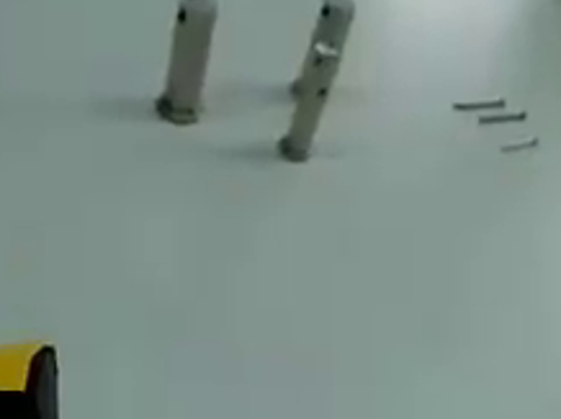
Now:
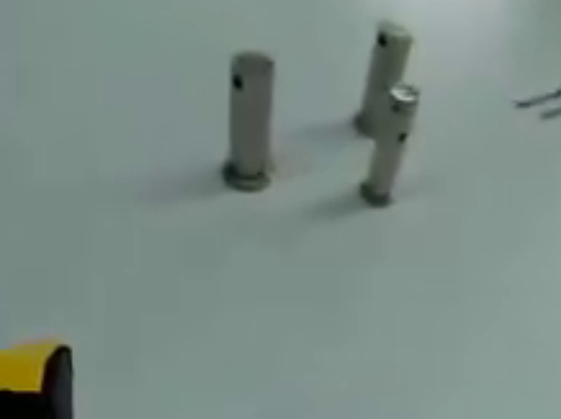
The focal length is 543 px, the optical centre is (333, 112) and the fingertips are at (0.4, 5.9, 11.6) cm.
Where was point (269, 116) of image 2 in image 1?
[207, 57]
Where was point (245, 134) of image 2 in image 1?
[182, 71]
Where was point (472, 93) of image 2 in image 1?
[420, 93]
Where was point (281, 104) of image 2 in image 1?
[221, 48]
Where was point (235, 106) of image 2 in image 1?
[176, 41]
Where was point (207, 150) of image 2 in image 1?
[145, 84]
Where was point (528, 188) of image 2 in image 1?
[447, 177]
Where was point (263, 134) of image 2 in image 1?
[199, 74]
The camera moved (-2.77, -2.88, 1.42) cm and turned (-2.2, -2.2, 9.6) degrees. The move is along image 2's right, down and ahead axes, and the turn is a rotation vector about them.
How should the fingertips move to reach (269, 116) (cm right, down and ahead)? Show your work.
Match in image 1: (207, 57)
Lens distortion: small
Without the rotation = (207, 57) rotated by (2.2, 2.2, -9.6) degrees = (219, 56)
Shift in y = 56 − 116 = -60 px
Pixels from centre = 56 − 112 = -56 px
Depth = (focal length × move down − pixels from centre × move ahead) ÷ shift = (543 × (-2.88) − (-56) × 1.42) ÷ (-60) = (-1563.84 − (-79.52)) ÷ (-60) = -1484.32 ÷ (-60) = 24.7 cm
Right of the camera = (x − centre x) × depth ÷ focal length = (269 − 333) × 24.7 ÷ 543 = -2.9 cm
Down from the camera = (y − centre y) × depth ÷ focal length = (116 − 112) × 24.7 ÷ 543 = 0.2 cm
From the fingertips = (right, down, depth) − fingertips = (-2.9, 0.2, 24.7) − (0.4, 5.9, 11.6) = (-3.3, -5.7, 13.1) cm
Would the fingertips close on that exact spot? no
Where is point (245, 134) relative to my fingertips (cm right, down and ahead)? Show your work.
Match in image 1: (182, 71)
Lens distortion: small
Without the rotation = (182, 71) rotated by (2.2, 2.2, -9.6) degrees = (197, 74)
Shift in y = 74 − 134 = -60 px
Pixels from centre = 74 − 112 = -38 px
Depth = (focal length × move down − pixels from centre × move ahead) ÷ shift = (543 × (-2.88) − (-38) × 1.42) ÷ (-60) = (-1563.84 − (-53.96)) ÷ (-60) = -1509.88 ÷ (-60) = 25.2 cm
Right of the camera = (x − centre x) × depth ÷ focal length = (245 − 333) × 25.2 ÷ 543 = -4.1 cm
Down from the camera = (y − centre y) × depth ÷ focal length = (134 − 112) × 25.2 ÷ 543 = 1.0 cm
From the fingertips = (right, down, depth) − fingertips = (-4.1, 1.0, 25.2) − (0.4, 5.9, 11.6) = (-4.5, -4.9, 13.6) cm
Would the fingertips close on that exact spot? no
